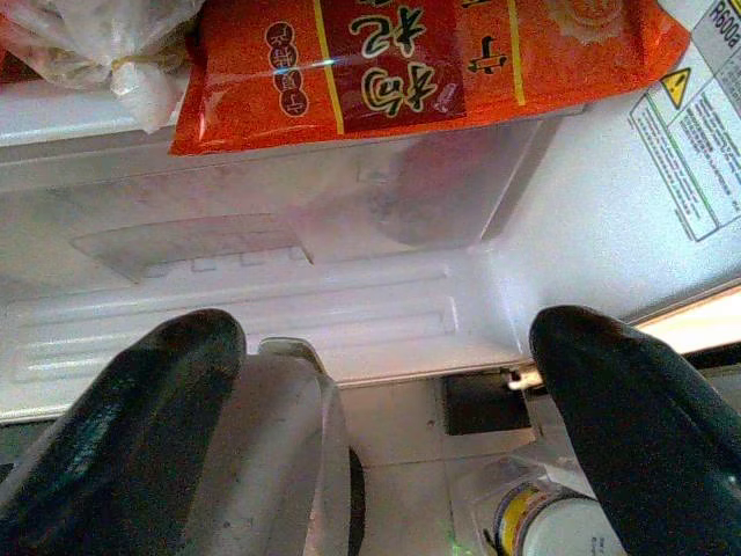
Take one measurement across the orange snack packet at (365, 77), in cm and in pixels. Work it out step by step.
True span ≈ 19.6 cm
Edges: (192, 77), (662, 77)
Span in pixels = 662 - 192 = 470 px
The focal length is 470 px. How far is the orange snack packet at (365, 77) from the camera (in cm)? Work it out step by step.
Depth = focal length * true span / span in pixels = 470 * 19.6 / 470 = 19.6 cm
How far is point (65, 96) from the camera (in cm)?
22.6
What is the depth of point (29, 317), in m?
0.508
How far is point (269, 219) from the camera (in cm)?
38.9
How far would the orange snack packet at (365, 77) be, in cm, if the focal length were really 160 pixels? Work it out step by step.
Depth = focal length * true span / span in pixels = 160 * 19.6 / 470 = 6.7 cm
